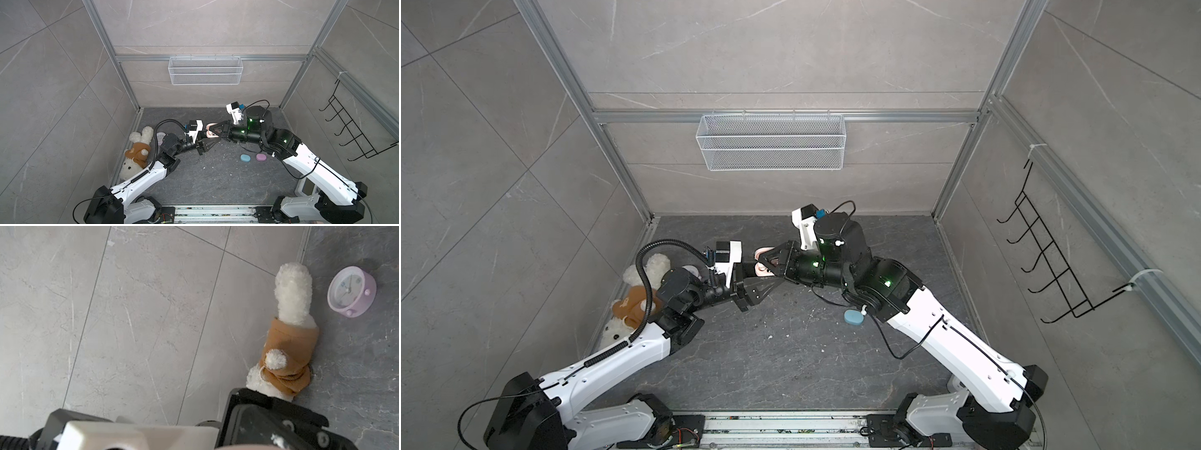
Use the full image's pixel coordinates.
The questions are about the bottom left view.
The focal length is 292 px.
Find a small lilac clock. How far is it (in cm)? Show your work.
Position in the image: (351, 297)
Edges: (331, 281), (372, 301)
Span in the image = sqrt((372 - 331)^2 + (301 - 281)^2) = 46 px
True span ≈ 9.1 cm
Distance = focal length * true span / span in the image = 292 * 9.1 / 46 = 57.8 cm
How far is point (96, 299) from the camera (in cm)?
59.4
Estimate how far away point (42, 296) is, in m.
0.549
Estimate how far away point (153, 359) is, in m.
0.666
